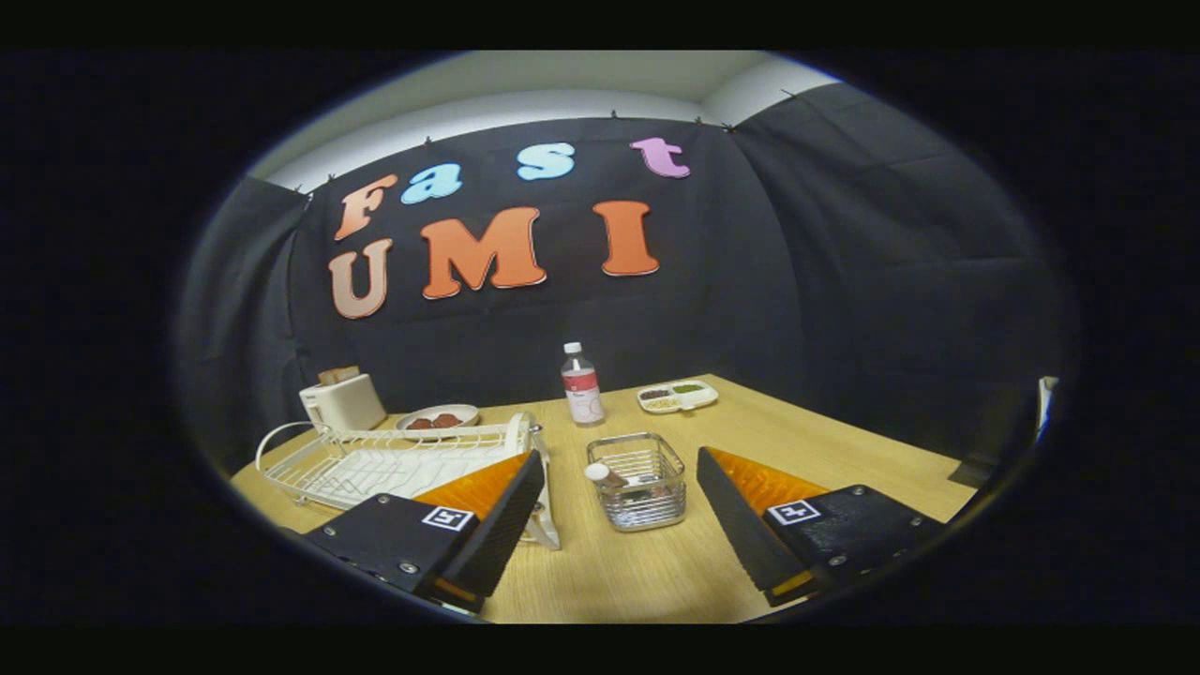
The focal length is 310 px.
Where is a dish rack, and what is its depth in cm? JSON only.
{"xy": [418, 467], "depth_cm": 37.6}
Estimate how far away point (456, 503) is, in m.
0.088
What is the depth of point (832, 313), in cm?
73.7
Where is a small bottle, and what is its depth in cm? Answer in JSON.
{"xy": [581, 382], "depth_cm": 52.3}
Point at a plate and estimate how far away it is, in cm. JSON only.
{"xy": [677, 401], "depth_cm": 57.1}
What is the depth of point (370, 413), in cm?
58.8
